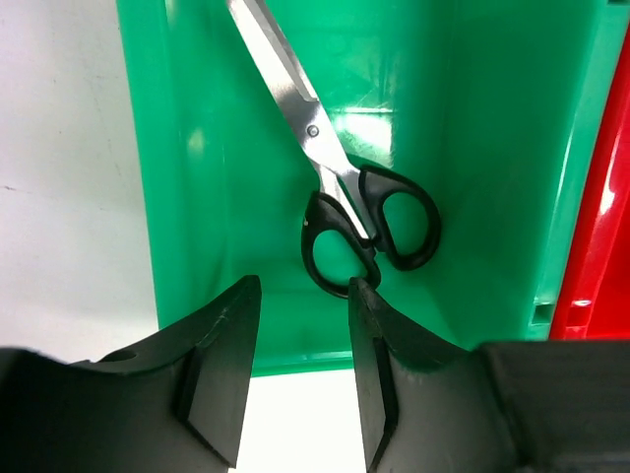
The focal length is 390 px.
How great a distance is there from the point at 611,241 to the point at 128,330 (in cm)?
20.3

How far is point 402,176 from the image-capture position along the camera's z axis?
162mm

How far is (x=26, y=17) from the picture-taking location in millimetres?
142

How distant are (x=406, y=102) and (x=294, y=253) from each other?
0.08 meters

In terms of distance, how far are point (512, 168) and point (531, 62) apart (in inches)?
1.22

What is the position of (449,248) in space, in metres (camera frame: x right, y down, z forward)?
(0.057, 0.003, 0.167)

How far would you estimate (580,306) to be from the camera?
117 millimetres

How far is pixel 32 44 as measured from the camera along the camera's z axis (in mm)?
146

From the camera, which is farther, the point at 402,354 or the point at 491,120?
the point at 491,120

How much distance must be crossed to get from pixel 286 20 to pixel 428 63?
0.198ft

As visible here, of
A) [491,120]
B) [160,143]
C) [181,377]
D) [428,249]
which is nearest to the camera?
[181,377]

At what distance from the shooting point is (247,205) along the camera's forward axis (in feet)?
0.57

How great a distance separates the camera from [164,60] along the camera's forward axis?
0.09 metres

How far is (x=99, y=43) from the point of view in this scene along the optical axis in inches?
5.81

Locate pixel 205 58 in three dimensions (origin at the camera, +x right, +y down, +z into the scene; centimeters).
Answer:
(-4.1, -6.7, 13.9)

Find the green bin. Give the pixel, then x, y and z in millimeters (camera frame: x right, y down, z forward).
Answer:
(177, 148), at (-34, -22, 92)

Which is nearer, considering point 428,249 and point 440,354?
point 440,354

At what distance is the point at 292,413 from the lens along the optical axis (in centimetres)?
22.1
